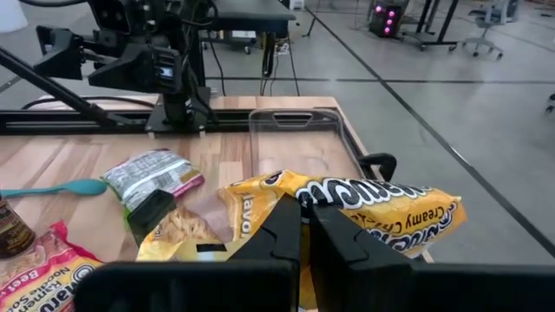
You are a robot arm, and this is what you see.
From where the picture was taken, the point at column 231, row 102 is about 0.8 m away.
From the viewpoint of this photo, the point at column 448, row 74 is 3.6 m away.
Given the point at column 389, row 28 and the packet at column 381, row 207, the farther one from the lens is the point at column 389, row 28.
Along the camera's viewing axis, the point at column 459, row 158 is 2.1 m out.
